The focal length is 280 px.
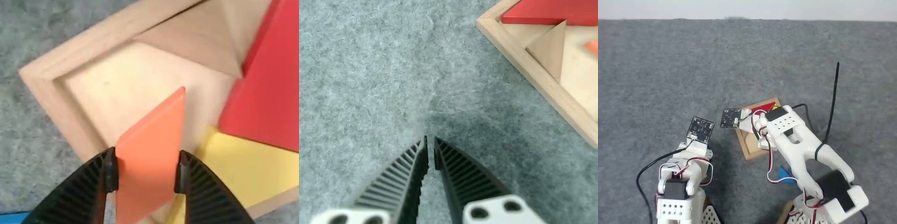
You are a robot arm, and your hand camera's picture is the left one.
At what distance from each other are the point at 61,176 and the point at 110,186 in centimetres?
3.6

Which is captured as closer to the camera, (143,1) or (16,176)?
(143,1)

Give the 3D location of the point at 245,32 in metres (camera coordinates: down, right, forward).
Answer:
(-0.032, 0.039, 0.116)

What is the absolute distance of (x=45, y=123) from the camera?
0.122 meters

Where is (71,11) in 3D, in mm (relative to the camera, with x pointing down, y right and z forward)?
(-38, -30, 107)

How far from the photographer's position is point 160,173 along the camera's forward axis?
0.123 m

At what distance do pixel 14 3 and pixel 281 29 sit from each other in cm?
10.2

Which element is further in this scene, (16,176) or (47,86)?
(16,176)

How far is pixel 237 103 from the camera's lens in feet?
0.399

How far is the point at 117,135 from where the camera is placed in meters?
0.127

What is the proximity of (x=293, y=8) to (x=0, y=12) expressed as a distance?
0.361 ft

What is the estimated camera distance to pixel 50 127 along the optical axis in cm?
12.3

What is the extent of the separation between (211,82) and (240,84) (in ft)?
0.038

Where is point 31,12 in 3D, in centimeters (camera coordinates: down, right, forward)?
(-3.7, -4.4, 10.5)

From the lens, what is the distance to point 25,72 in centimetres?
10.7

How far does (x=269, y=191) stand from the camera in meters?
0.141

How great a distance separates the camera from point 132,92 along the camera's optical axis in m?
0.120

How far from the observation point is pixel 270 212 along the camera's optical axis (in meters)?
0.155

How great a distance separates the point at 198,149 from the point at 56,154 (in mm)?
66

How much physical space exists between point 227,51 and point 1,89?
0.306 feet
